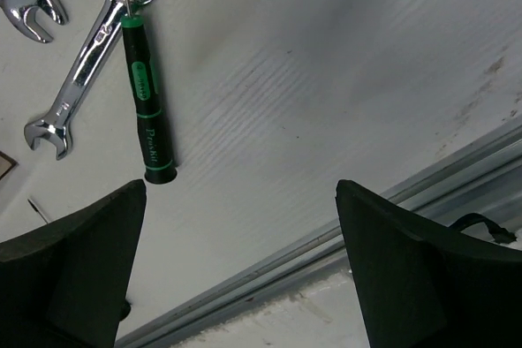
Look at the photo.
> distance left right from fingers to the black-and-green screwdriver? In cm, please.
4.6 centimeters left
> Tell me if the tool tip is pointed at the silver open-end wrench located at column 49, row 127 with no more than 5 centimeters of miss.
no
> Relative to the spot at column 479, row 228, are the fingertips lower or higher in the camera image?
higher
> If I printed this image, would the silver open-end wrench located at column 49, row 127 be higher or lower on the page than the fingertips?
higher
